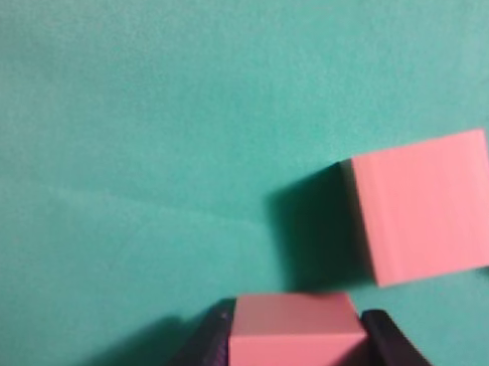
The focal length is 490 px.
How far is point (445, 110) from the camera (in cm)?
13.9
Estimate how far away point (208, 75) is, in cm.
13.9
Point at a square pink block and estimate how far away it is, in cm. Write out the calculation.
Pixel: (428, 206)
Opposite edges: (411, 144), (439, 275)
Size in pixels = sqrt((439 - 411)^2 + (275 - 144)^2) = 134 px
Real size ≈ 3.0 cm
Distance = focal length * real size / size in pixels = 490 * 3.0 / 134 = 11.0 cm
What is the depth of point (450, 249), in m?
0.111
